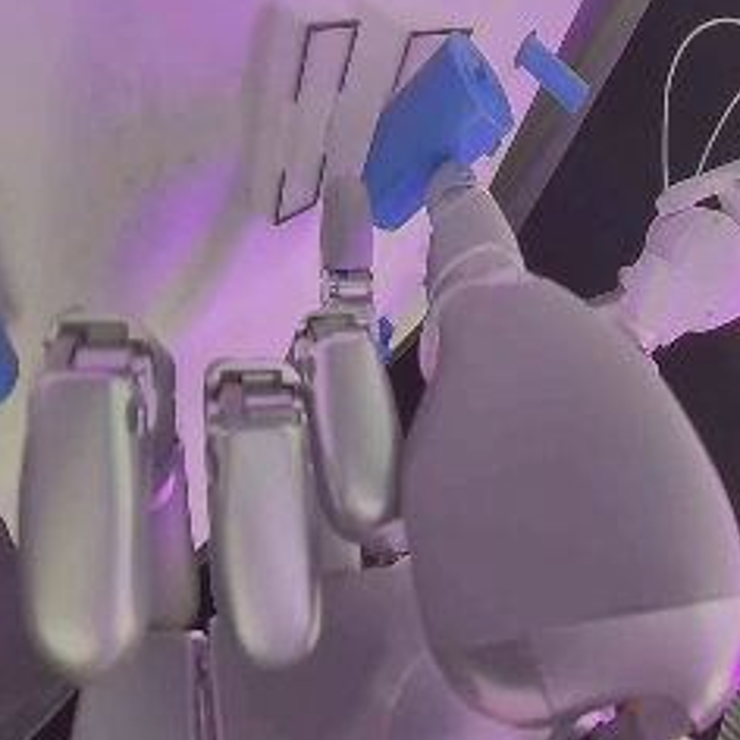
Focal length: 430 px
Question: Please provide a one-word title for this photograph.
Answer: Robotics

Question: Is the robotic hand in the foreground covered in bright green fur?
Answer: No, it is smooth and greyish.

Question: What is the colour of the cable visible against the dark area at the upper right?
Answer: The cable is white.

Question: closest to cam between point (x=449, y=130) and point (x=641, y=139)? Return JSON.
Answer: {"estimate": "point (x=449, y=130)"}

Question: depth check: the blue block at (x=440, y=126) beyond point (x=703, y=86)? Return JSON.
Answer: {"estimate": false}

